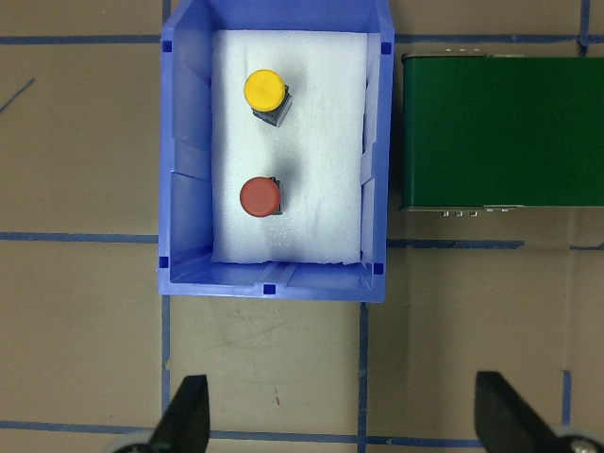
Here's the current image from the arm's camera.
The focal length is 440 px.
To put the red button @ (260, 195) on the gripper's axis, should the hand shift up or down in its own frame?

For pointing at the red button @ (260, 195), the required vertical shift in the tool frame is up.

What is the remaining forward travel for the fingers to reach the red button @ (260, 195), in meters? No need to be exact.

Close to 0.26 meters.

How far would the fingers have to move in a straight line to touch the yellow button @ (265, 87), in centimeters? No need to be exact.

Close to 32 centimeters.

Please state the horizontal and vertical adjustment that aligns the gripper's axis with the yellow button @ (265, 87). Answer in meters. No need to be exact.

It's 0.05 meters left and 0.16 meters up in the gripper's frame.

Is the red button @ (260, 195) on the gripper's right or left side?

That's left.

